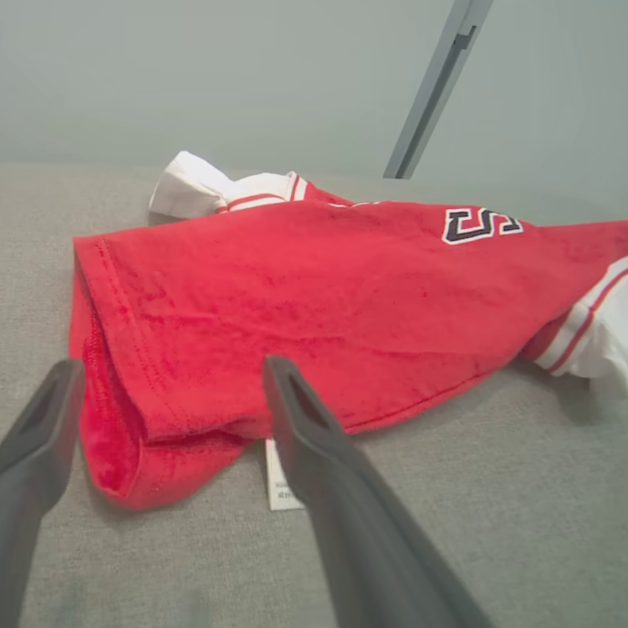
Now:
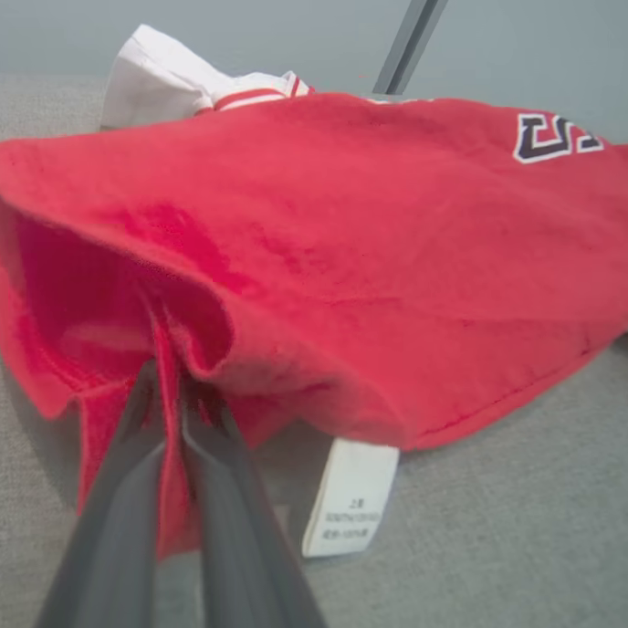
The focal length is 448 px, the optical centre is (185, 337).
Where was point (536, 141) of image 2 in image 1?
[460, 229]
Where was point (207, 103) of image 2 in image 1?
[223, 204]
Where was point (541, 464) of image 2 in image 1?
[453, 455]
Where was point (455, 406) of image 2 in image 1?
[380, 407]
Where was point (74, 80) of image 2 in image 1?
[131, 174]
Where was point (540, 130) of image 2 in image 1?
[465, 221]
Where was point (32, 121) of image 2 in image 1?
[101, 207]
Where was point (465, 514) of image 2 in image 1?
[389, 481]
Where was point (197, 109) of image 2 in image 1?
[216, 208]
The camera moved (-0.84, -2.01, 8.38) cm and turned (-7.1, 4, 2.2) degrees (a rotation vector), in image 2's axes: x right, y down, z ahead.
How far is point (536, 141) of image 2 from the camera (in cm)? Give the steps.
Same point in image 1: (460, 229)
Lens distortion: too large to triangulate
Estimated depth ≈ 20.3 cm
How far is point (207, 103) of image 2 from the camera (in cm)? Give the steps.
Same point in image 1: (223, 204)
Lens distortion: small
With the camera's turn undone = (223, 204) rotated by (7.1, -4, -2.2) degrees = (186, 141)
Shift in y = 141 - 103 = 38 px
Pixels from centre = 141 - 337 = -196 px
Depth = (focal length × move down - pixels from centre × move ahead) / shift = (448 × (-2.01) - (-196) × 8.38) / 38 = (-900.48 - (-1642.48)) / 38 = 742 / 38 = 19.5 cm
